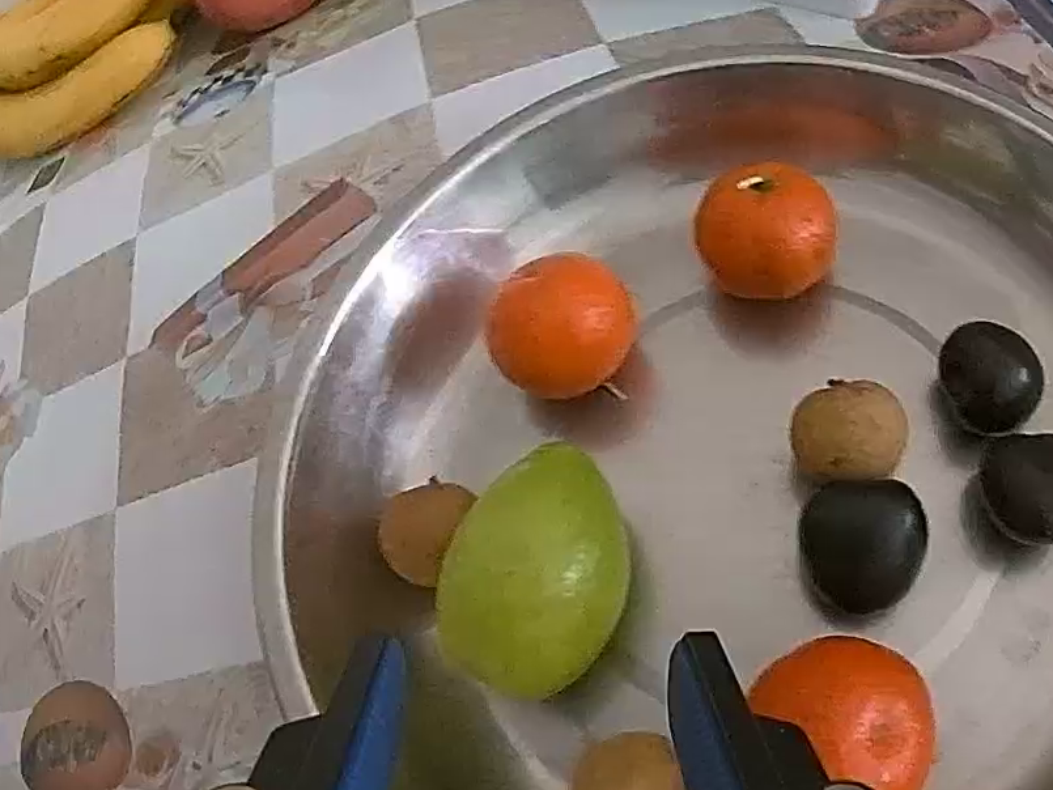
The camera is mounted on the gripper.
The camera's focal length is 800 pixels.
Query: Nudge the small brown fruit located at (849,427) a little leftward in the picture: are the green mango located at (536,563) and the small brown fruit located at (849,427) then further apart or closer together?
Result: Closer together
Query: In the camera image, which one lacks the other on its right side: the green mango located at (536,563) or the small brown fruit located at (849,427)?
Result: The small brown fruit
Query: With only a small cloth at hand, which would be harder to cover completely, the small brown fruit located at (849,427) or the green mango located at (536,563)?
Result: The green mango
